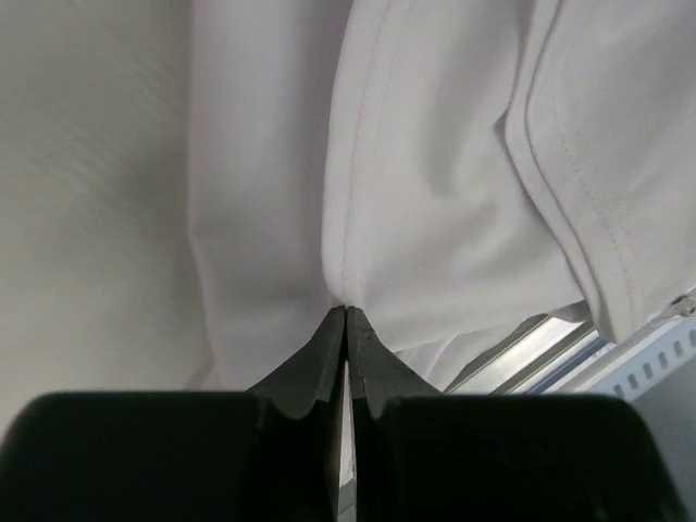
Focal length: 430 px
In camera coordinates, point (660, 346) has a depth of 258mm.
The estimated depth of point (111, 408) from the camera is 33mm.
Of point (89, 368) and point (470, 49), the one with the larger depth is point (89, 368).
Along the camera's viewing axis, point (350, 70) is 128mm out.
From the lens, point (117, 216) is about 143mm away.
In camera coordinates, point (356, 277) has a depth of 151mm.
